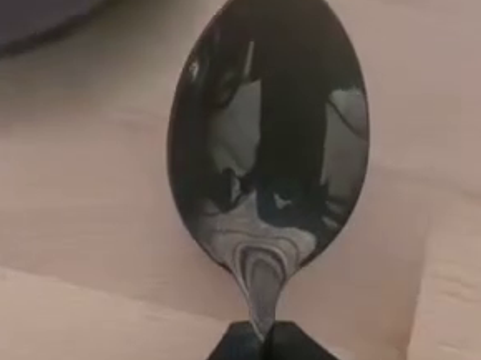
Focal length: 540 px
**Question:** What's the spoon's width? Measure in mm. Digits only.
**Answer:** 43

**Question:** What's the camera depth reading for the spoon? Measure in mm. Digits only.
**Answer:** 107

